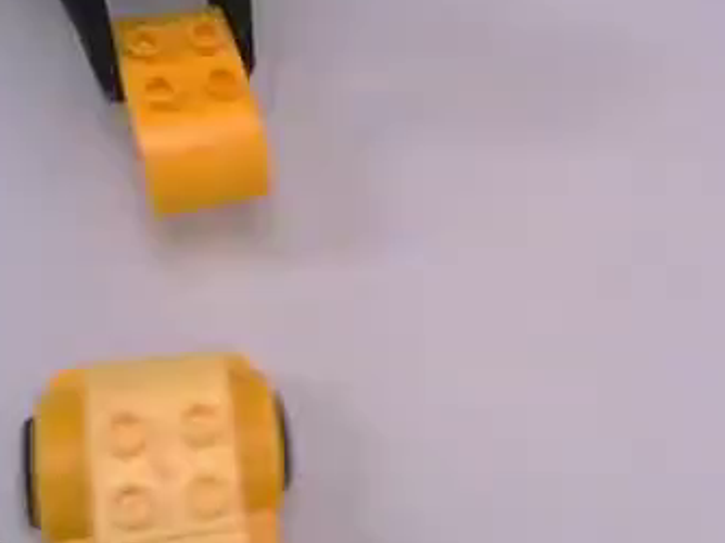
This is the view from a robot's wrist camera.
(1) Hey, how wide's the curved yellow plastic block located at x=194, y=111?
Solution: ~3.1 centimeters.
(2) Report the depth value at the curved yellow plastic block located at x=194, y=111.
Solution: ~21.6 centimeters.
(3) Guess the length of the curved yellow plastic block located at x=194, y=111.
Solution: ~5.3 centimeters.
